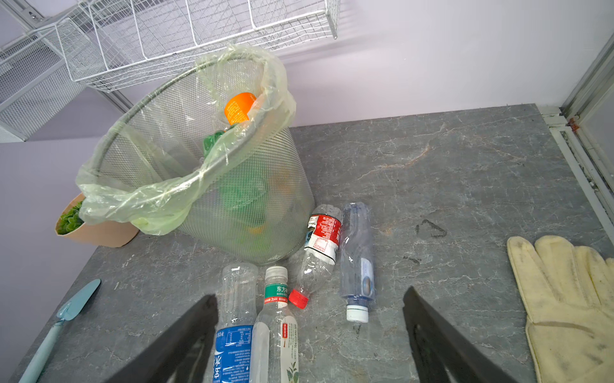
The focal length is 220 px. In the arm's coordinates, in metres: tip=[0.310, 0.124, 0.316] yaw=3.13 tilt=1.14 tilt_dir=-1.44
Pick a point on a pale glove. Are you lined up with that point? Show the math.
Pale glove: pixel (564, 298)
Spot straight below the gripper: (366, 344)
Offset right in the image ≈ 0.269 m
Offset up in the image ≈ 0.040 m
Image right, in the arm's axes = (cos(yaw), sin(yaw)) = (cos(3.13), sin(3.13)) = (-1.000, 0.012)
Image up, in the arm's axes = (-sin(yaw), cos(yaw)) = (-0.012, -1.000)
Move = offset right × image right + offset up × image up = 0.269 × (-1.000, 0.012) + 0.040 × (-0.012, -1.000) = (-0.269, -0.037) m
Goal = tip + move = (0.310, 0.124) + (-0.269, -0.037) = (0.041, 0.087) m
Length of the move = √((-0.269)² + (-0.037)²) = 0.272 m
Lined up (within 0.02 m)? 0.272 ≥ 0.02, so no
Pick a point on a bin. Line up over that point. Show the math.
Bin: pixel (253, 212)
Spot straight below the gripper: (366, 344)
Offset right in the image ≈ -0.117 m
Offset up in the image ≈ 0.135 m
Image right, in the arm's axes = (cos(yaw), sin(yaw)) = (cos(3.13), sin(3.13)) = (-1.000, 0.012)
Image up, in the arm's axes = (-sin(yaw), cos(yaw)) = (-0.012, -1.000)
Move = offset right × image right + offset up × image up = -0.117 × (-1.000, 0.012) + 0.135 × (-0.012, -1.000) = (0.115, -0.136) m
Goal = tip + move = (0.310, 0.124) + (0.115, -0.136) = (0.425, -0.012) m
Length of the move = √(0.115² + (-0.136)²) = 0.178 m
Lined up before the move (within 0.02 m)? 0.178 ≥ 0.02, so no
